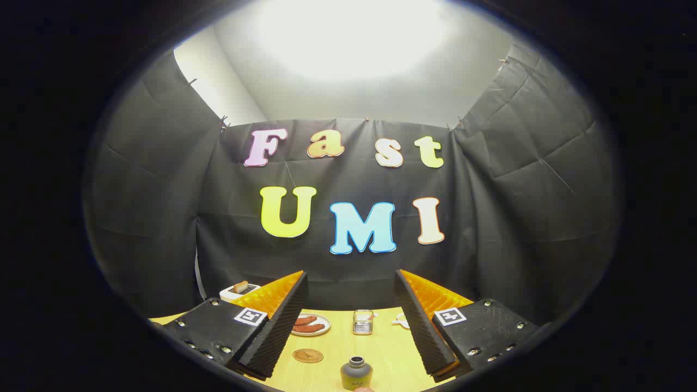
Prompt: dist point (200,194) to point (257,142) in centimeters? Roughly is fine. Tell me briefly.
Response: approx 64 cm

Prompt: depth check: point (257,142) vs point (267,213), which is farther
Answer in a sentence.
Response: Point (257,142) sits farther back.

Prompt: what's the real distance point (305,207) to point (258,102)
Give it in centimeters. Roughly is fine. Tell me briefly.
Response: Around 279 cm.

